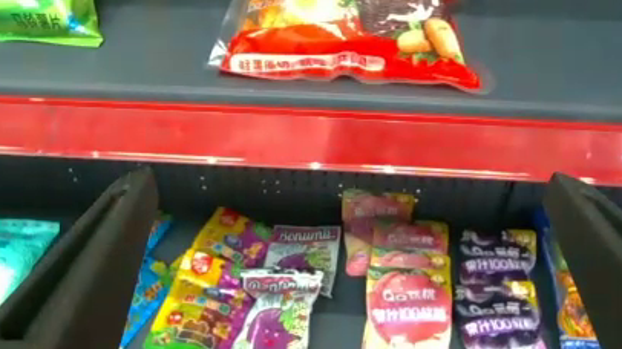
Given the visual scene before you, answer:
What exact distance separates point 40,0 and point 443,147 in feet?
1.032

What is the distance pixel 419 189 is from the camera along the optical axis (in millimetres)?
790

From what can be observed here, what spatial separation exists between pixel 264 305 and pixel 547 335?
14.79 inches

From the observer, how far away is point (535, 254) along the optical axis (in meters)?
0.736

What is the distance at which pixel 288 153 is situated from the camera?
1.133 feet

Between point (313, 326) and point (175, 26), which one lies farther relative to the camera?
point (313, 326)

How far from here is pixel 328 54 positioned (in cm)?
35.1

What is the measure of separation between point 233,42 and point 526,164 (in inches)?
8.52

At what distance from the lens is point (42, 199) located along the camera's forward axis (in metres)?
0.903

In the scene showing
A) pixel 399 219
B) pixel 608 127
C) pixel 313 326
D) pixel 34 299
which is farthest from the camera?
pixel 399 219

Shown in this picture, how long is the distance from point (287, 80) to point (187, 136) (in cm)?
7.8

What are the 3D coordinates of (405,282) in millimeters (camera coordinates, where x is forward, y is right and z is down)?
(678, 126, 147)

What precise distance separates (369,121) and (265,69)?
8.3 cm

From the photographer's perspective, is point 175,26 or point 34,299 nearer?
point 34,299

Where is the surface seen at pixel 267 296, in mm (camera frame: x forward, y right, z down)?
(678, -59, 166)

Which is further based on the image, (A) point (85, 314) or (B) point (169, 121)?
(B) point (169, 121)

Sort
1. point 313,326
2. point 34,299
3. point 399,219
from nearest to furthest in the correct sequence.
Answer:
1. point 34,299
2. point 313,326
3. point 399,219

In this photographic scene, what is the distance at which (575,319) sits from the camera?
645 millimetres

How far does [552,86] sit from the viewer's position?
35.3 centimetres

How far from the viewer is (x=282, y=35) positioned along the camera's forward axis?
355 millimetres

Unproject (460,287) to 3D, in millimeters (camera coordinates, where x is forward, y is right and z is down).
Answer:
(709, 210, 160)

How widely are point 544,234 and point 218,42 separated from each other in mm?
583

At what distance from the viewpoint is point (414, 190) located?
31.32 inches
